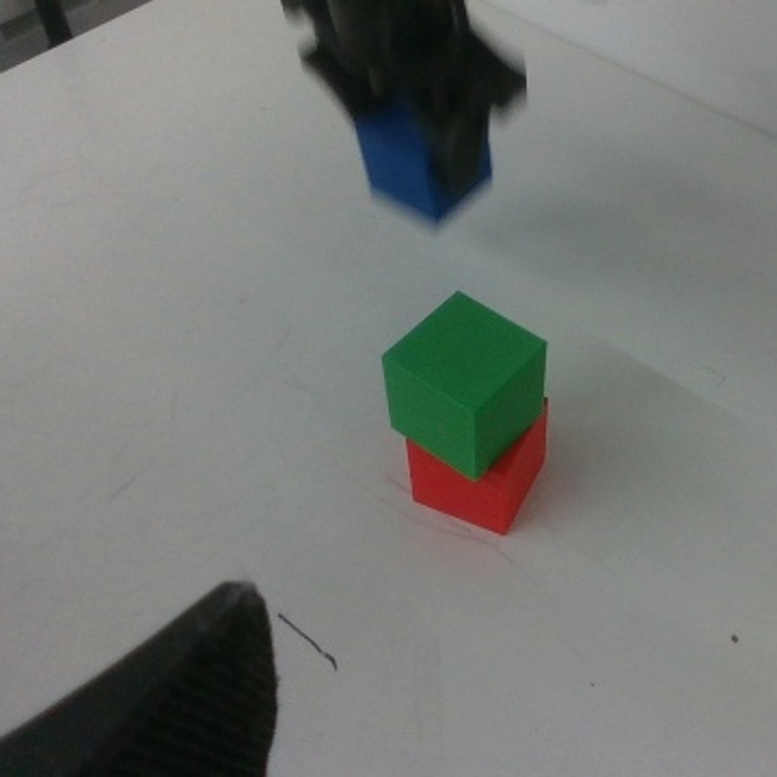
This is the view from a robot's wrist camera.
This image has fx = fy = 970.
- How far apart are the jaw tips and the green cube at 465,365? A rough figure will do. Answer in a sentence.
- Distance is 298 millimeters.
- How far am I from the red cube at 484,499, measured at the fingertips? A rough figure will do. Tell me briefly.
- 342 millimeters from the fingertips.
